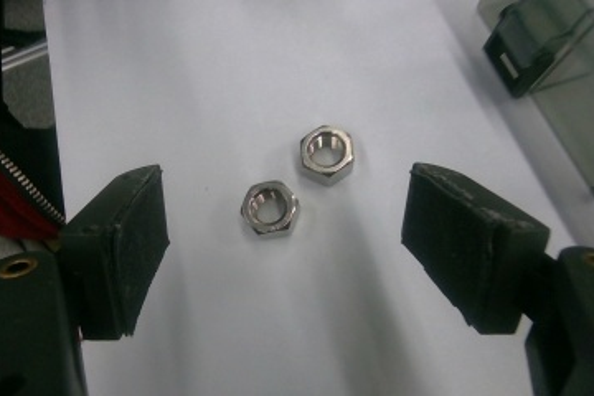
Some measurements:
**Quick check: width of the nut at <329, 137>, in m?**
~0.021 metres

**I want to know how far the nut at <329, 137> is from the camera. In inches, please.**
~5.8 inches

